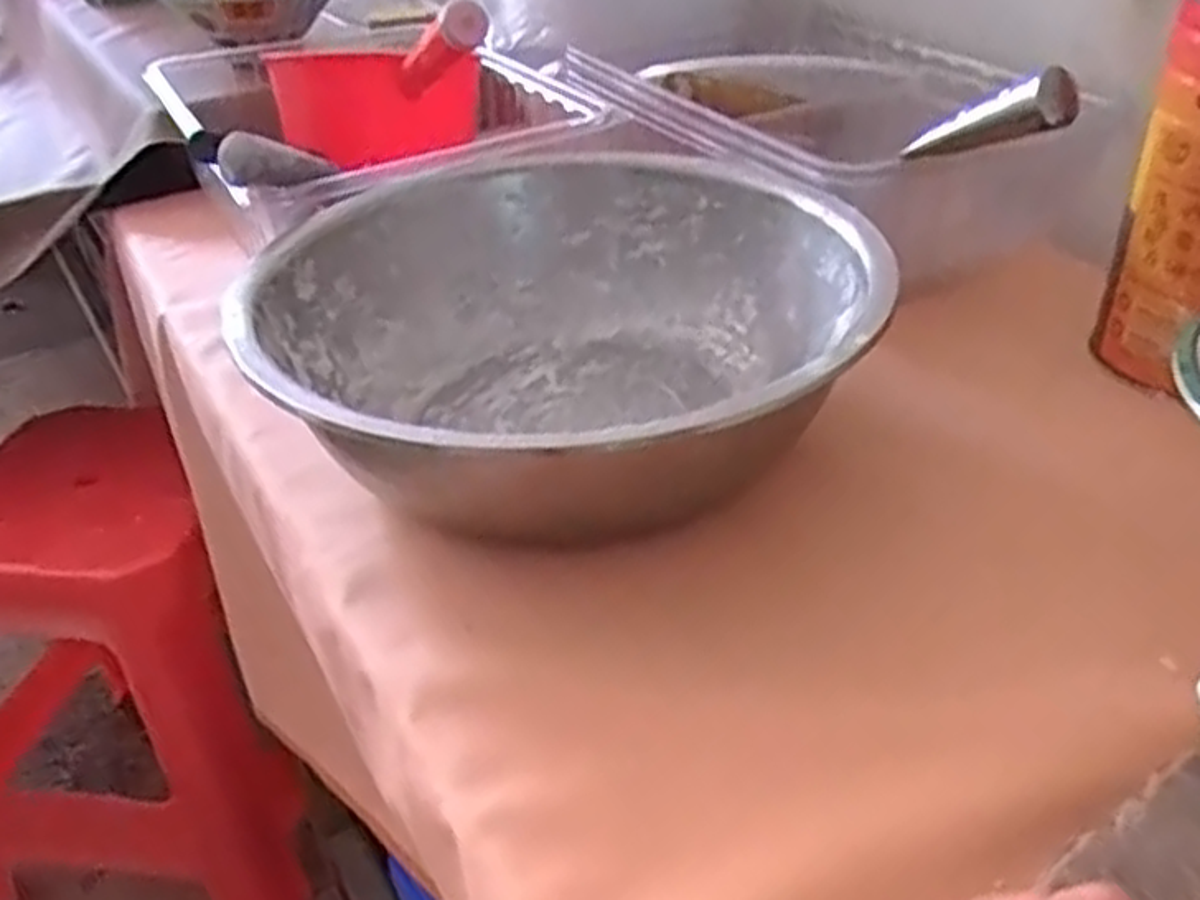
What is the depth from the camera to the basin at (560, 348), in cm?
59.8
